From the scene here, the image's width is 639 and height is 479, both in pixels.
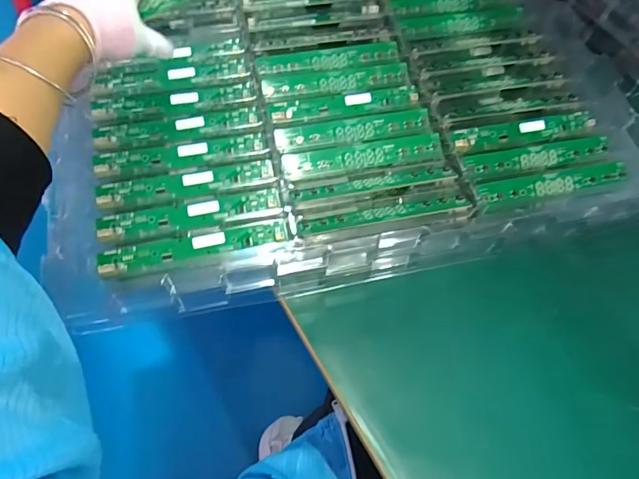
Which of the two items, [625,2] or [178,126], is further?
[625,2]

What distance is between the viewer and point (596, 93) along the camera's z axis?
1.838ft

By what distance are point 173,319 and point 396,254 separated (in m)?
0.851

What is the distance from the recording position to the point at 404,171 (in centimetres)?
49.2

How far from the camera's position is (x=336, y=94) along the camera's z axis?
53.8 centimetres

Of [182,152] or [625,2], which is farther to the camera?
[625,2]

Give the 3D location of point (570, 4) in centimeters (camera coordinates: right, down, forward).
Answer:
(35.0, -32.7, 65.9)

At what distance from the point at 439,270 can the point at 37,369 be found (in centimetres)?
40.2

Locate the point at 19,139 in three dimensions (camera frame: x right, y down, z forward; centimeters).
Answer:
(-20.2, -6.7, 29.7)

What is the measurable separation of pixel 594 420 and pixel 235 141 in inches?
18.15

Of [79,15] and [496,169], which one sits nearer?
[79,15]

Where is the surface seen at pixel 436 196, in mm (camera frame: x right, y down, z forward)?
(122, -44, 481)

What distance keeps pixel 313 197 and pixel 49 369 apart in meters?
0.287

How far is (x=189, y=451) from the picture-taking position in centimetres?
110.0

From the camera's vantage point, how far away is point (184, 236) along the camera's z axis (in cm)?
43.1

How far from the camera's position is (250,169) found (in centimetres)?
47.3

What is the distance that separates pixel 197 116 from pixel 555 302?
1.452 ft

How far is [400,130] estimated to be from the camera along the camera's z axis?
515 mm

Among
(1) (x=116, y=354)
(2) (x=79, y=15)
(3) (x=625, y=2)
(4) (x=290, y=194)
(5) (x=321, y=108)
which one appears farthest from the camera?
(1) (x=116, y=354)

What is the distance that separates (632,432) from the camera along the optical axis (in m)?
0.438

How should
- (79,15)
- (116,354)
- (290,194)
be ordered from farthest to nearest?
1. (116,354)
2. (290,194)
3. (79,15)

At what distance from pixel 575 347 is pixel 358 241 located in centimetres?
25.4

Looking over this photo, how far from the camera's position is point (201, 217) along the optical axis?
443 mm
